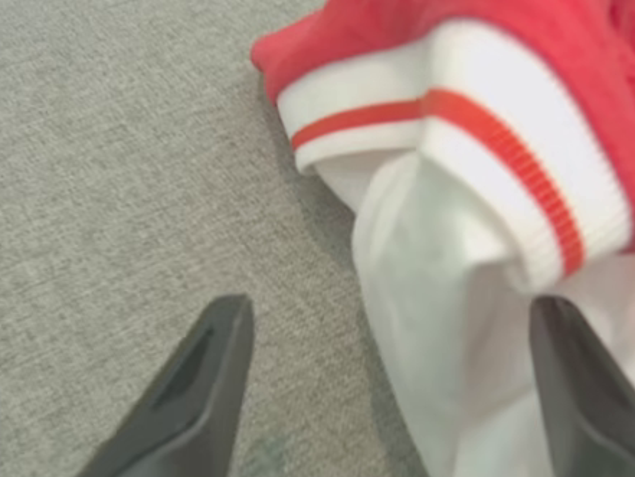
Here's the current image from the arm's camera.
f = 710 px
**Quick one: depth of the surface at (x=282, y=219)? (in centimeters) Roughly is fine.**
around 16 cm

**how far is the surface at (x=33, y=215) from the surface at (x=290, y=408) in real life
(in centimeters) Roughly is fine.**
around 7 cm

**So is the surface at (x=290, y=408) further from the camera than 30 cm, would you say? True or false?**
false

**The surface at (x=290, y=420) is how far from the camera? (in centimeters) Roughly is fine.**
around 13 cm

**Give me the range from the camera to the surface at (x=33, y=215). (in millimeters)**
around 149 mm

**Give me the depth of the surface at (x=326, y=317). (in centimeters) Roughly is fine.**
around 14 cm

